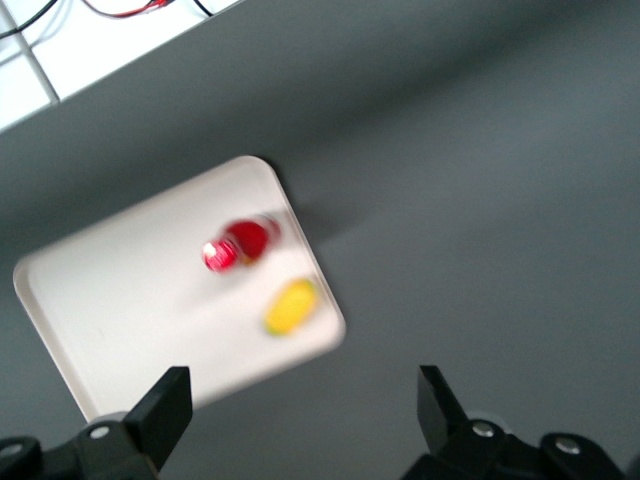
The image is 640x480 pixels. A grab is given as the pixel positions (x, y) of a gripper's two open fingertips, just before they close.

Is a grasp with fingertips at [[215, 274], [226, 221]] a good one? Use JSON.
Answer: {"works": true}

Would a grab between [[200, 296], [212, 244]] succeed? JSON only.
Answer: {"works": false, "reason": "finger_hits_object"}

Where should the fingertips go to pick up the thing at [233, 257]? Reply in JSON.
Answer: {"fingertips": [[221, 221], [241, 274]]}

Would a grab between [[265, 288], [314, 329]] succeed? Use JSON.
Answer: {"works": true}

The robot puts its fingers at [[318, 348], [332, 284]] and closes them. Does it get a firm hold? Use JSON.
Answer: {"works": false, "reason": "misses"}

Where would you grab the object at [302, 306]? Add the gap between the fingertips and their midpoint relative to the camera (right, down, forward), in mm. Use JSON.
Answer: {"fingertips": [[271, 291], [313, 321]], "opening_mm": 70, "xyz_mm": [-42, 88, 516]}

